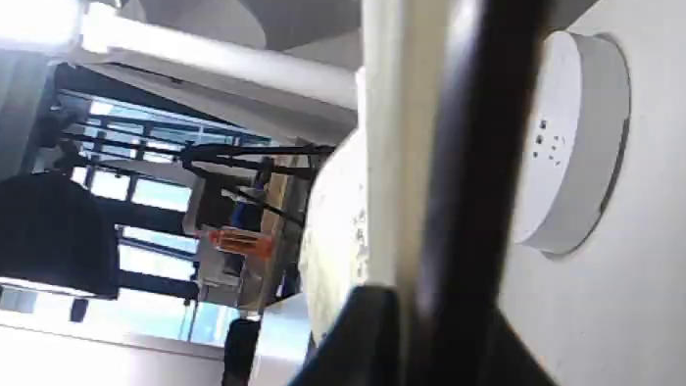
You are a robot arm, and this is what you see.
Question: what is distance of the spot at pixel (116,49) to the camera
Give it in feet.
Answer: That's 1.8 ft.

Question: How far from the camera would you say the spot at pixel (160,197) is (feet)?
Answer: Roughly 14.8 ft.

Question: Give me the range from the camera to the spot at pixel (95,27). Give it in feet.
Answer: About 1.8 ft from the camera.

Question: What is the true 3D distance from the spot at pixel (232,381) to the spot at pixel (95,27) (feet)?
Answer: The distance is about 10.1 ft.

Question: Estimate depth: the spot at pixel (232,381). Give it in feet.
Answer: It's 11.5 ft away.

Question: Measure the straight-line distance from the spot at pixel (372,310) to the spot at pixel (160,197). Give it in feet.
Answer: approx 14.7 ft

